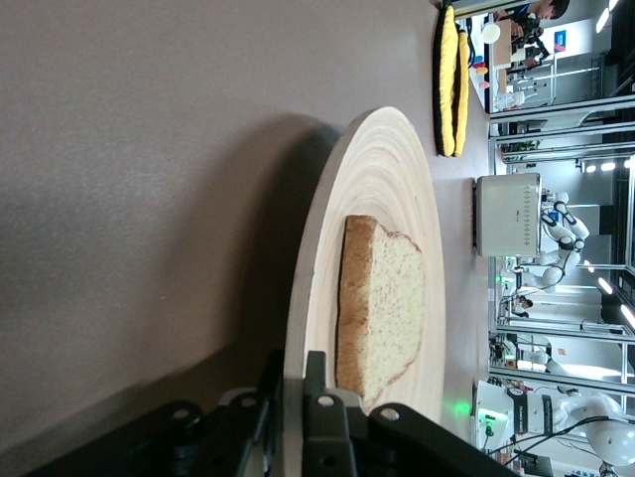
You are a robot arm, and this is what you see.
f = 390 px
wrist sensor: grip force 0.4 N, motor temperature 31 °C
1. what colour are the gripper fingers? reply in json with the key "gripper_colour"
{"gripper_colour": "black"}
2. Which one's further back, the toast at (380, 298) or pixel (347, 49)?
Pixel (347, 49)
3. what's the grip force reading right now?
0.4 N
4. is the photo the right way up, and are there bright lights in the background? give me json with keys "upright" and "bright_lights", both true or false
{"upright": false, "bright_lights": true}
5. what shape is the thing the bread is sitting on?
it's round, though it looks like an oval from this angle.
